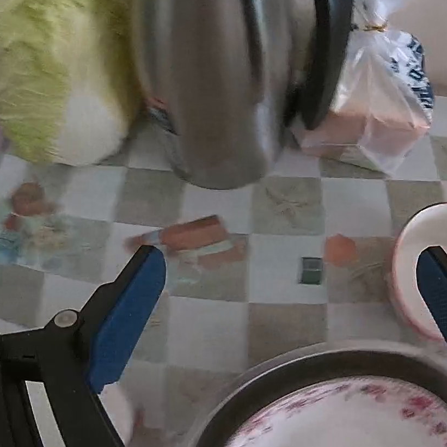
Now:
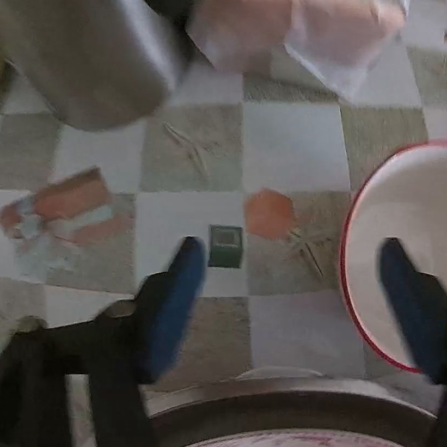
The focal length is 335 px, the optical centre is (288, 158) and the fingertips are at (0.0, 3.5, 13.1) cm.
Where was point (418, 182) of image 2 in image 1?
[438, 229]
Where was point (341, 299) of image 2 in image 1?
[387, 307]
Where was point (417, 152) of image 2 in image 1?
[437, 208]
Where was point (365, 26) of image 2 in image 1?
[405, 132]
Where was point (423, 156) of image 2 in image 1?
[442, 211]
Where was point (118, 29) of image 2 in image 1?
[254, 126]
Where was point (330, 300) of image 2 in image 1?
[380, 308]
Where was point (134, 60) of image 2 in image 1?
[256, 145]
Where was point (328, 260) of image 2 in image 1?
[378, 281]
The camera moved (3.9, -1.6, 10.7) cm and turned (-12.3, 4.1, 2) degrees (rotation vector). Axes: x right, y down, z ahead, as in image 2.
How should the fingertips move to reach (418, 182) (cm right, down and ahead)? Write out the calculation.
Match in image 1: (438, 229)
Lens distortion: too large to triangulate
Estimated depth ≈ 17.6 cm
Right of the camera ≈ 7.2 cm
Down from the camera ≈ 1.4 cm
Offset = (right, down, depth) - fingertips = (7.2, 1.4, 17.6) - (0.0, 3.5, 13.1) = (7.2, -2.1, 4.5) cm
Between the fingers? no
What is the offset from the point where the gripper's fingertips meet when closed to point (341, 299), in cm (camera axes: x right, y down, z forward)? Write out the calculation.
Match in image 1: (387, 307)
Lens distortion: too large to triangulate
Estimated depth ≈ 18.7 cm
Right of the camera ≈ 3.2 cm
Down from the camera ≈ 8.5 cm
Offset = (right, down, depth) - fingertips = (3.2, 8.5, 18.7) - (0.0, 3.5, 13.1) = (3.2, 5.0, 5.6) cm
Between the fingers? no
